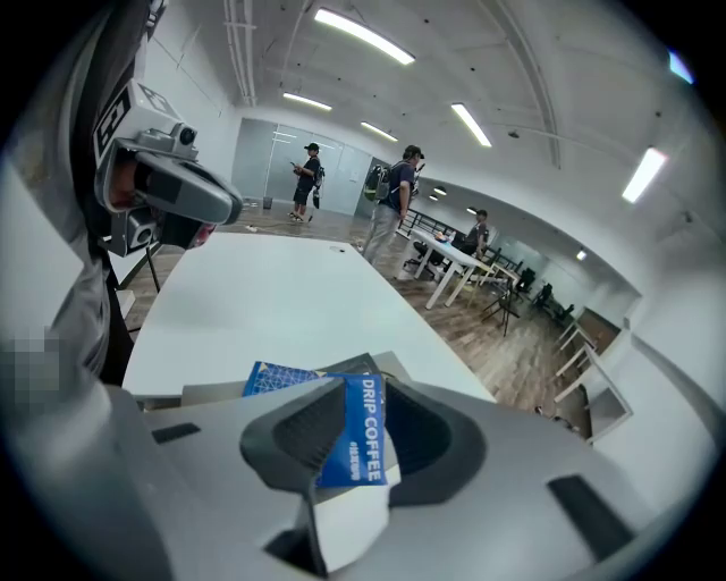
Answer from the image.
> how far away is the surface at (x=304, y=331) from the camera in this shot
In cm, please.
28.3
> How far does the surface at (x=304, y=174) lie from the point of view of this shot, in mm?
2809
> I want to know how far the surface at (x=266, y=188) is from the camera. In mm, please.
4293
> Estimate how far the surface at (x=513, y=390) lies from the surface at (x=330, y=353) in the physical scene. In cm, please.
207.0
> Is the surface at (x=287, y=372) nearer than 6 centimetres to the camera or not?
no
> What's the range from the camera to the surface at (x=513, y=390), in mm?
1281
